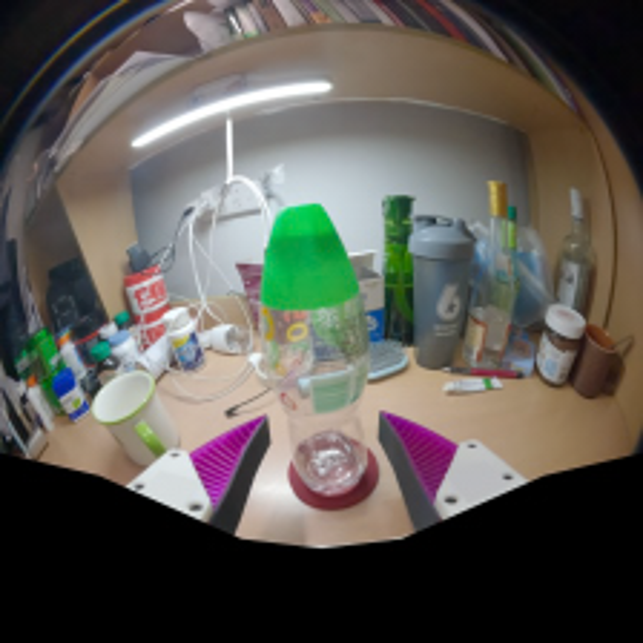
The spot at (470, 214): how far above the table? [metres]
roughly 0.221 m
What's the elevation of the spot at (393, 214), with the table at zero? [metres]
roughly 0.221 m
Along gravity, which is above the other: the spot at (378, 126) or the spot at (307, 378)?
the spot at (378, 126)
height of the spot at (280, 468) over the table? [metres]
roughly 0.000 m
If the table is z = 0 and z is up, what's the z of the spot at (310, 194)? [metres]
roughly 0.274 m
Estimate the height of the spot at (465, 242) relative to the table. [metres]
roughly 0.193 m
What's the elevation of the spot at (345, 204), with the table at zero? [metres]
roughly 0.242 m
